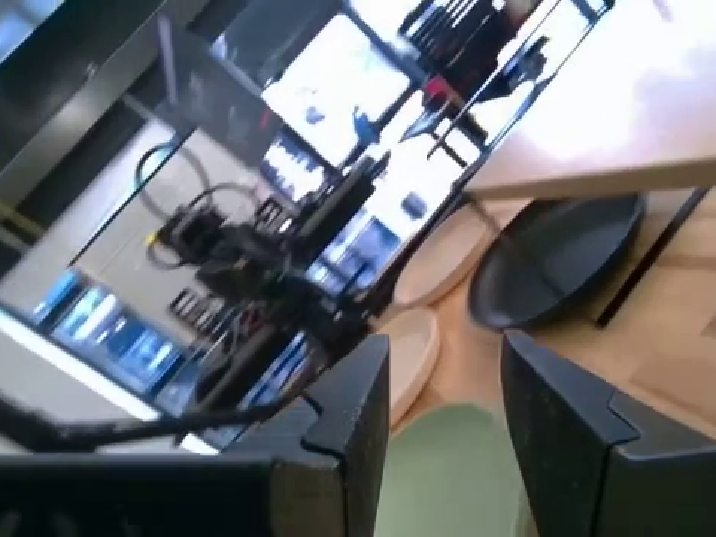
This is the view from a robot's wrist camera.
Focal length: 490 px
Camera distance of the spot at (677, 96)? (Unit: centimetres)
17.3 cm
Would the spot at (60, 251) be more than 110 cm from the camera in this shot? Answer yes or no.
yes
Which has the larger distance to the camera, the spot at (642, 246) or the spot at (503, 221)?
the spot at (503, 221)
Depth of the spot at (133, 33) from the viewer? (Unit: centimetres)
260.8 cm
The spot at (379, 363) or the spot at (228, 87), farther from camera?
the spot at (228, 87)
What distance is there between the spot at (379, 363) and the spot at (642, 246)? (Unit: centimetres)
35.8 cm
